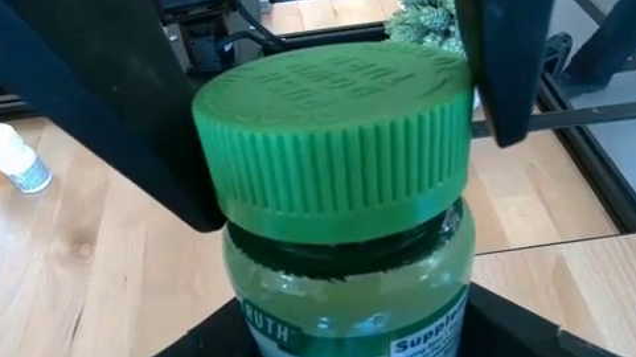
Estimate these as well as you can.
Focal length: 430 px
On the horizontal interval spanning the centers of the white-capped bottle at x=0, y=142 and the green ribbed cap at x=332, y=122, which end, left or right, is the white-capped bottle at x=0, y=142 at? left
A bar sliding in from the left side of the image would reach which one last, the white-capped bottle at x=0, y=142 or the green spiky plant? the green spiky plant
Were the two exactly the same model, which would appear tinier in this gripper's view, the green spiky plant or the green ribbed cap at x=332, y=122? the green spiky plant
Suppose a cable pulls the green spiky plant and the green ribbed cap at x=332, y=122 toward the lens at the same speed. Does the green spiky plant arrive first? no
